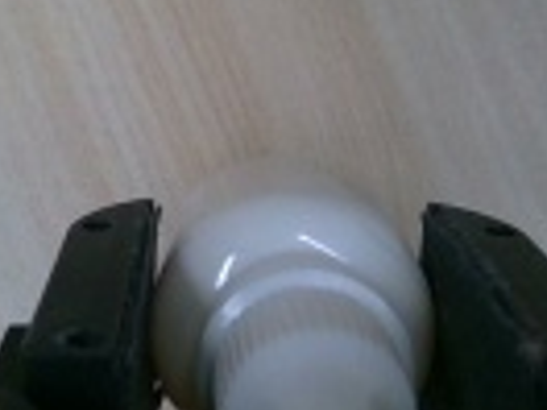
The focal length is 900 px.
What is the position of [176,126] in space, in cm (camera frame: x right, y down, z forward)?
(-1.7, -1.4, 15.9)

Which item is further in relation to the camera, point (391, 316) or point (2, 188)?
point (2, 188)

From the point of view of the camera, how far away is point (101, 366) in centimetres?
7.3

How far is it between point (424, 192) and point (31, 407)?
0.347ft

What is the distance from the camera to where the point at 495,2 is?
16.2cm

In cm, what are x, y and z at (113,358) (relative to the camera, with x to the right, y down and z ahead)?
(-1.3, 1.3, 7.3)

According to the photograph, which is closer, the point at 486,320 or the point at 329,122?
the point at 486,320

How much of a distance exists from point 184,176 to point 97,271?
7.2cm

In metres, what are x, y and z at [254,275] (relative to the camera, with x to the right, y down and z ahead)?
(-0.002, 0.007, 0.088)

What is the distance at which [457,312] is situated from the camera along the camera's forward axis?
0.092 meters

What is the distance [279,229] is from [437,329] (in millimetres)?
21

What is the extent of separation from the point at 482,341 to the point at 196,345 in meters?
0.027

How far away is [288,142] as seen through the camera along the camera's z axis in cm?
16.1

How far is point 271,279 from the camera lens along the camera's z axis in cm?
8.7

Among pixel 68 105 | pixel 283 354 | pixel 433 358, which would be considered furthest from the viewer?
pixel 68 105

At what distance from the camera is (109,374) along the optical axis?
2.87 inches

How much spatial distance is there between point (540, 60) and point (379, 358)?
0.100 m

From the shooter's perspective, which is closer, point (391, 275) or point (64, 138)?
point (391, 275)

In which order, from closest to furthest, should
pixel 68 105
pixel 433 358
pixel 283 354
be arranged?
pixel 283 354
pixel 433 358
pixel 68 105

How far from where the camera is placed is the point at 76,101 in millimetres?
156

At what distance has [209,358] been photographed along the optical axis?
8.6cm

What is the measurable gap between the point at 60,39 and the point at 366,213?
3.12 inches

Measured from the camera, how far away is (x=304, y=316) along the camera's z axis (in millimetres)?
82
